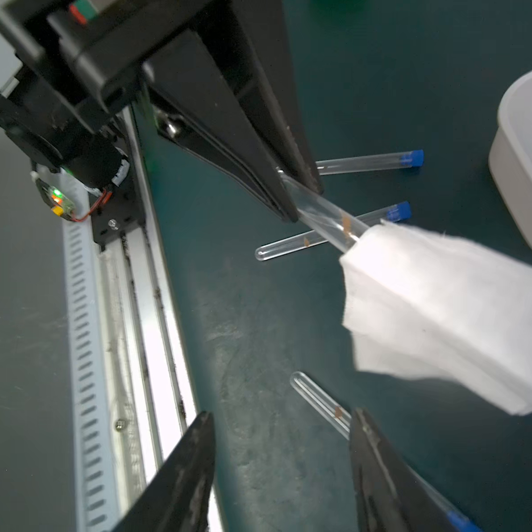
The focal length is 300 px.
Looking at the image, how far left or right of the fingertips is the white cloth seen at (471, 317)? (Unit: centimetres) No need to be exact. Maybe 5 cm to the right.
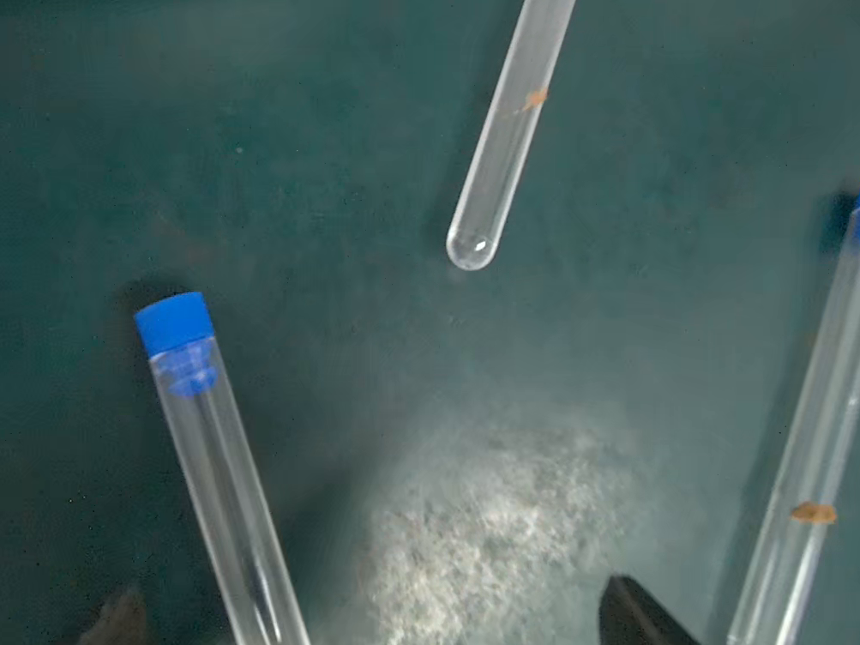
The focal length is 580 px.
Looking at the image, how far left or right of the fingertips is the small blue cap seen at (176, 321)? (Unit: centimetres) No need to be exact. Maybe 4 cm to the left.
